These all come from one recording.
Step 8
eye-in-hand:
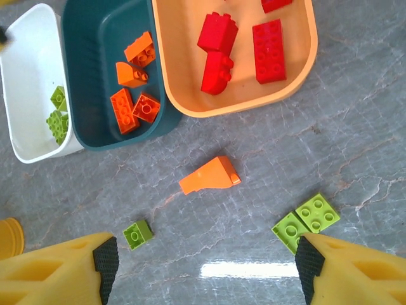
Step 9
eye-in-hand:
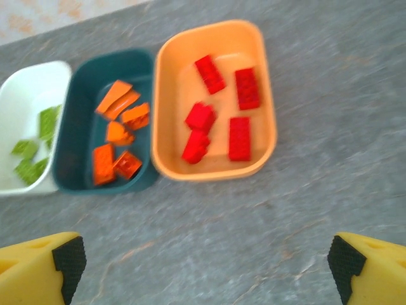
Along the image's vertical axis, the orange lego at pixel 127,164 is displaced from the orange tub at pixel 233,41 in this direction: down.
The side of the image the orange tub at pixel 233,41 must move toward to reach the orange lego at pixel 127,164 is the left.
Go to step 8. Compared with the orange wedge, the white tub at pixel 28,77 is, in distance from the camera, farther.
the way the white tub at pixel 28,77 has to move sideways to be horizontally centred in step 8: right.
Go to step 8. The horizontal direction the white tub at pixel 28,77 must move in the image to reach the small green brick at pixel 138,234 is right.
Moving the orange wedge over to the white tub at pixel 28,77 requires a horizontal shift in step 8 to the left.
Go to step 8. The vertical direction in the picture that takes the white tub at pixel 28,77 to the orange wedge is down.
